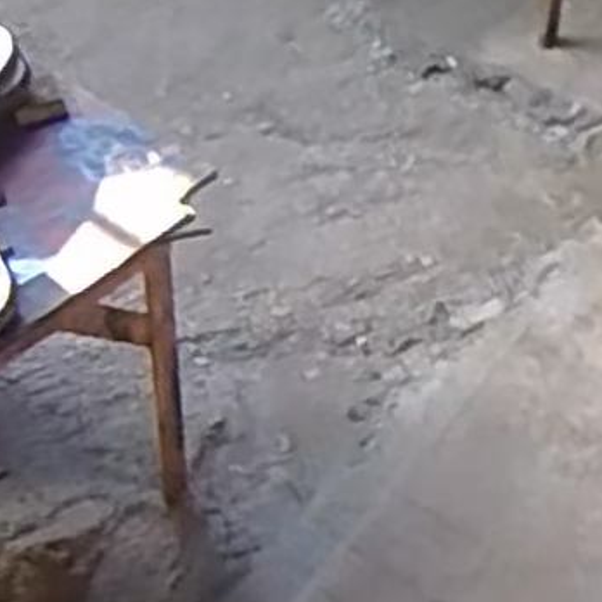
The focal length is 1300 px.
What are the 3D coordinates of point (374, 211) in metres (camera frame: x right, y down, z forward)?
(0.142, -0.173, 2.543)

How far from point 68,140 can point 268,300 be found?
729 mm

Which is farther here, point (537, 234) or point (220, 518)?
point (537, 234)

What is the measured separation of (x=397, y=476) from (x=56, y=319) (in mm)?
722

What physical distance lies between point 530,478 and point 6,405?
2.900 ft

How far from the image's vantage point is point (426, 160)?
2613mm

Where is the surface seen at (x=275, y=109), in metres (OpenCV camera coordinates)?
(-0.054, -0.412, 2.804)

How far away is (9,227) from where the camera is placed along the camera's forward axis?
165.8 centimetres

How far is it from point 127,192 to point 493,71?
1337 millimetres

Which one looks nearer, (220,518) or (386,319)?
(220,518)

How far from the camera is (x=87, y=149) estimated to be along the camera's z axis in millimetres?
1745

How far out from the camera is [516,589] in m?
1.904

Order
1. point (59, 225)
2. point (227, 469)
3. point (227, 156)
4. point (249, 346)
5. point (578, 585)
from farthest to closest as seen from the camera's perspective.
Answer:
point (227, 156) → point (249, 346) → point (227, 469) → point (578, 585) → point (59, 225)

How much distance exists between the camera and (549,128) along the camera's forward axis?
8.855ft

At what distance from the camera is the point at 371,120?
107.22 inches

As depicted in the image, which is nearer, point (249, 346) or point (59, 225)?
point (59, 225)

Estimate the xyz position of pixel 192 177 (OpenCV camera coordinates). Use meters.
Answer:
(-0.143, -0.163, 1.714)

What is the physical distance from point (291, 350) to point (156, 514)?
0.432 meters

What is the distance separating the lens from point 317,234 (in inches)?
99.06

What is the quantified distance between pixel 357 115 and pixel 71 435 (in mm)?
974

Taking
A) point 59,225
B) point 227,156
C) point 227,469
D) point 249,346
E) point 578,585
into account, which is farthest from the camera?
point 227,156

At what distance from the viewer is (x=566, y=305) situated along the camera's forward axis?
2315 mm

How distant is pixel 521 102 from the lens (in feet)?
9.065
